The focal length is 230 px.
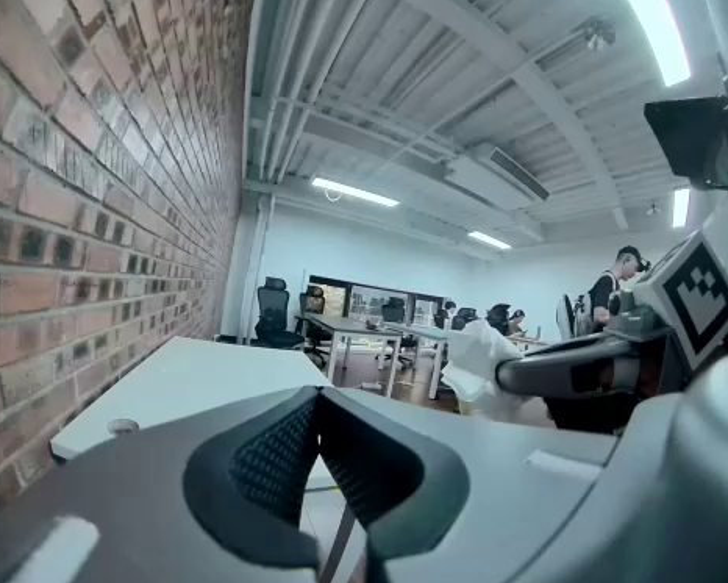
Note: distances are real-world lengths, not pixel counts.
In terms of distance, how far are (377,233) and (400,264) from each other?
77.5cm

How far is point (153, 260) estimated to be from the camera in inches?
20.17

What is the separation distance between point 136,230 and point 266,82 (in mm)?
2304

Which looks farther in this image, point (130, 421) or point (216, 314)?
point (216, 314)

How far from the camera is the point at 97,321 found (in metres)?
0.27

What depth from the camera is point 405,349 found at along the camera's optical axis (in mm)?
4182

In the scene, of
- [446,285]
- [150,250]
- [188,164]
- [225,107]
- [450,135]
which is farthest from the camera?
[446,285]

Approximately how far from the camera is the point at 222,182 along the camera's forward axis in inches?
53.47

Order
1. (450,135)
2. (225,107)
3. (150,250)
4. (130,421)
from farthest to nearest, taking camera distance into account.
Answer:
(450,135) > (225,107) > (150,250) > (130,421)

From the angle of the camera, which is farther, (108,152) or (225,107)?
(225,107)

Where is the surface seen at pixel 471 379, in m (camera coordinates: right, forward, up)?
(0.088, 0.187, -0.071)

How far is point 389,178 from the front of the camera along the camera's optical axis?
11.009ft

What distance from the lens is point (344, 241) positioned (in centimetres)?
422.5

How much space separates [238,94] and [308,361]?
1.63 metres

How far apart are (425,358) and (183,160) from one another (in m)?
4.80

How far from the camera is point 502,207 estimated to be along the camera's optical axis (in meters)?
3.40

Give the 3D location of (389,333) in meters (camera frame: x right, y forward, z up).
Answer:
(0.267, 2.439, -0.431)

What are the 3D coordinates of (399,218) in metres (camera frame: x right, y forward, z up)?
(0.663, 4.197, 1.318)

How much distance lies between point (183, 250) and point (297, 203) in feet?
9.57

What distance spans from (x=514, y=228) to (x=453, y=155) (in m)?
2.87

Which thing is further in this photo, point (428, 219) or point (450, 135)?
point (428, 219)

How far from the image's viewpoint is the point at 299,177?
3.34 metres

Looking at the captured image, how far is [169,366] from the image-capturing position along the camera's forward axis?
53.2cm
